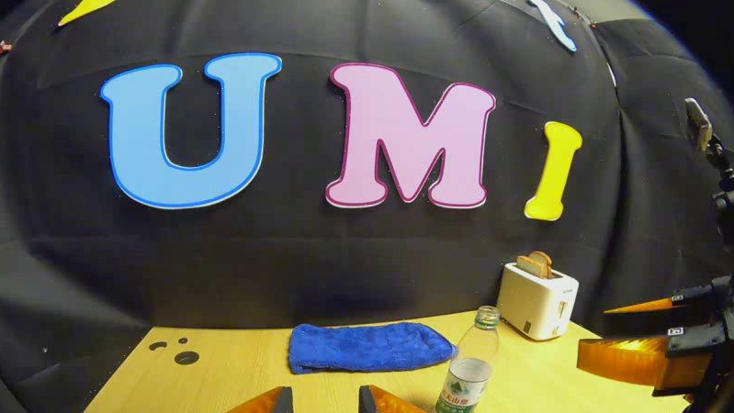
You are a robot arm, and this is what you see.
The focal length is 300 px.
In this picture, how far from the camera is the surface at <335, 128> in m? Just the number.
0.513

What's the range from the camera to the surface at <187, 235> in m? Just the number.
0.474

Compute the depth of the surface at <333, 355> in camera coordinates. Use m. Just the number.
0.490

